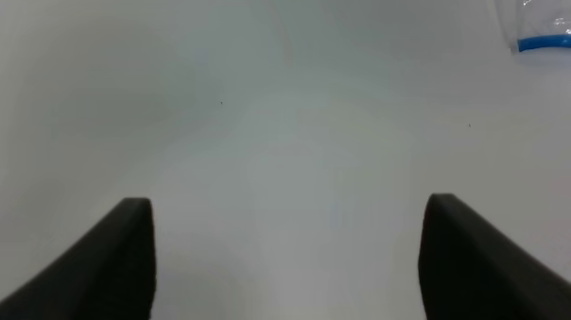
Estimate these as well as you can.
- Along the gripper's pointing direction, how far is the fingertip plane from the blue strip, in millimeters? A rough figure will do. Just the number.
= 322
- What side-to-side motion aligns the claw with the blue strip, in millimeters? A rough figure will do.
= right: 204
